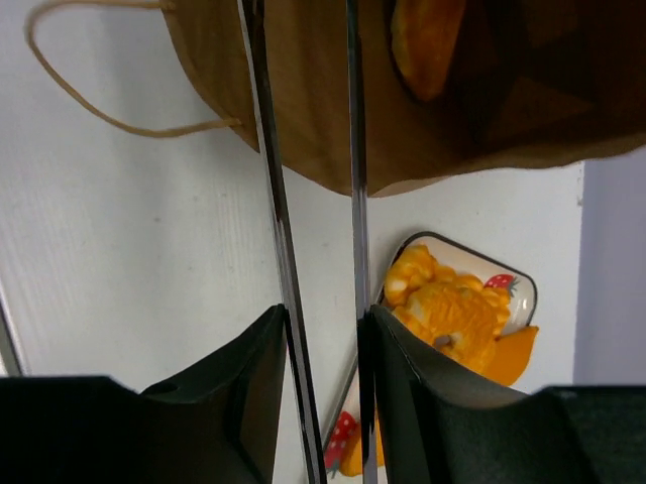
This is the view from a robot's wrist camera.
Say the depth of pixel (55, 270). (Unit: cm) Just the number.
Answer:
30.5
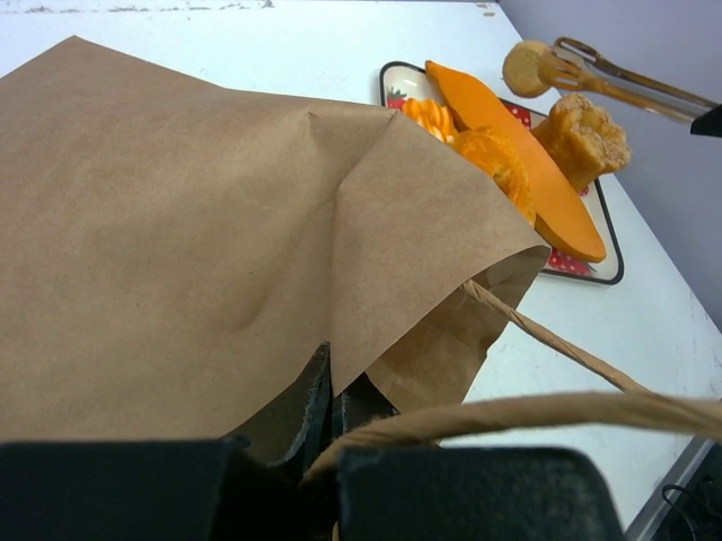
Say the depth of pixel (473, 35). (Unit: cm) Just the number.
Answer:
67.3
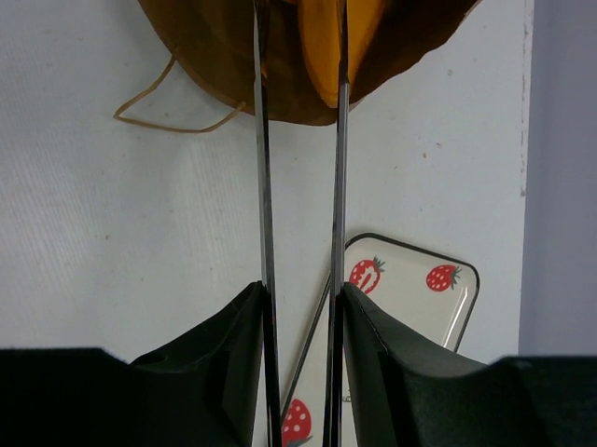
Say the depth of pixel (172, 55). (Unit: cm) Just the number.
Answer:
32.1
